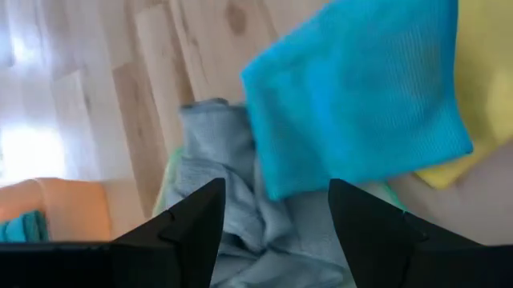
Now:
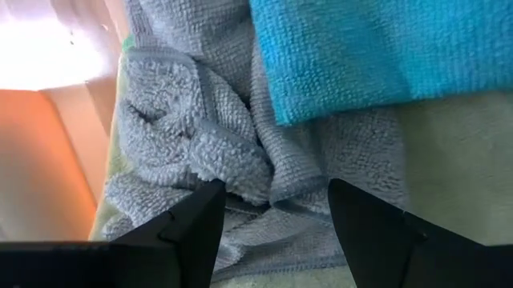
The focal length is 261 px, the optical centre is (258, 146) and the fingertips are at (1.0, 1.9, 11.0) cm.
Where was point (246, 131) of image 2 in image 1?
[251, 206]
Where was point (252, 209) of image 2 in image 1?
[253, 254]
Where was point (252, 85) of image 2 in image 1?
[255, 181]
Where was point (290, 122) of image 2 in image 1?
[277, 197]
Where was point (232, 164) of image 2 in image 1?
[245, 223]
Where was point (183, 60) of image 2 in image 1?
[218, 166]
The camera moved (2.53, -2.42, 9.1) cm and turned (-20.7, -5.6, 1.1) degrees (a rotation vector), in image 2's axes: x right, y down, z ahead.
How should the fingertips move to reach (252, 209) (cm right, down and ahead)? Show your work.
Match in image 1: (253, 254)
Lens distortion: small
Corrected for the turn = (253, 254) rotated by (20.7, 5.6, -1.1) degrees = (279, 154)
Shift in y = 154 − 209 = -55 px
Pixels from centre = 154 − 146 = 8 px
Depth = (focal length × move down − pixels from centre × move ahead) / shift = (261 × (-2.42) − 8 × 9.1) / (-55) = (-631.62 − 72.8) / (-55) = -704.42 / (-55) = 12.8 cm
Right of the camera = (x − centre x) × depth / focal length = (252 − 258) × 12.8 / 261 = -0.3 cm
Down from the camera = (y − centre y) × depth / focal length = (209 − 146) × 12.8 / 261 = 3.1 cm
From the fingertips = (right, down, depth) − fingertips = (-0.3, 3.1, 12.8) − (1.0, 1.9, 11.0) = (-1.3, 1.2, 1.8) cm
Between the fingers? maybe
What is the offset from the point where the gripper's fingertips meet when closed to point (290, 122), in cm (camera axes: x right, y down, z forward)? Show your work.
Match in image 1: (277, 197)
Lens distortion: small
Corrected for the turn = (277, 197) rotated by (20.7, 5.6, -1.1) degrees = (303, 101)
Shift in y = 101 − 122 = -21 px
Pixels from centre = 101 − 146 = -45 px
Depth = (focal length × move down − pixels from centre × move ahead) / shift = (261 × (-2.42) − (-45) × 9.1) / (-21) = (-631.62 − (-409.5)) / (-21) = -222.12 / (-21) = 10.6 cm
Right of the camera = (x − centre x) × depth / focal length = (290 − 258) × 10.6 / 261 = 1.3 cm
Down from the camera = (y − centre y) × depth / focal length = (122 − 146) × 10.6 / 261 = -1.0 cm
From the fingertips = (right, down, depth) − fingertips = (1.3, -1.0, 10.6) − (1.0, 1.9, 11.0) = (0.3, -2.9, -0.4) cm
Between the fingers? no
